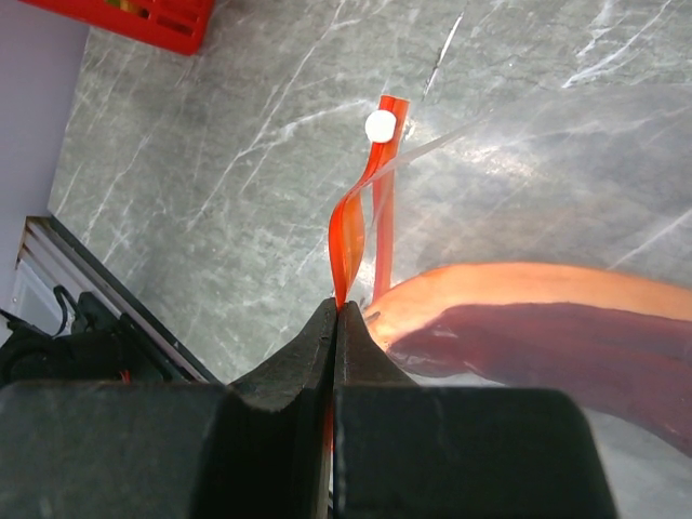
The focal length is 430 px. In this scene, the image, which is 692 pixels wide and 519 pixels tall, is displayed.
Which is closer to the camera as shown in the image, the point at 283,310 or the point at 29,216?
the point at 283,310

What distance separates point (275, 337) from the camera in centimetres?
39.9

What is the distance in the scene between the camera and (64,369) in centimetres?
44.4

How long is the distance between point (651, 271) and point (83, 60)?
687 mm

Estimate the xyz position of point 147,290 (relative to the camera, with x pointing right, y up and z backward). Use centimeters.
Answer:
(-24.6, -3.9, -50.3)

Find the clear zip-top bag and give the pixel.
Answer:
(562, 184)

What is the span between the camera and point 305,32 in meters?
0.377

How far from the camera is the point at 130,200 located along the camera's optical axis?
1.701 feet

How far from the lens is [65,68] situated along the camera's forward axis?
0.585 meters

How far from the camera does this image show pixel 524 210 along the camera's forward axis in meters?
0.284

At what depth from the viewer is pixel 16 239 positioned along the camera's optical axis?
0.654 metres

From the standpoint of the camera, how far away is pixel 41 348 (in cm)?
42.4

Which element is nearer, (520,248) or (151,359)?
(520,248)

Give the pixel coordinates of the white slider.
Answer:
(380,125)

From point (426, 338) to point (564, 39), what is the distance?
0.705 feet

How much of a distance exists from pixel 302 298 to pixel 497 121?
8.50 inches

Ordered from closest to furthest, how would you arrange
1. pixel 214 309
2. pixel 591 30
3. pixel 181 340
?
pixel 591 30 → pixel 214 309 → pixel 181 340

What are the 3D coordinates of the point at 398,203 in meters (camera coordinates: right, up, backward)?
(0.035, 0.042, -0.332)

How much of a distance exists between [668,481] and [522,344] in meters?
0.109
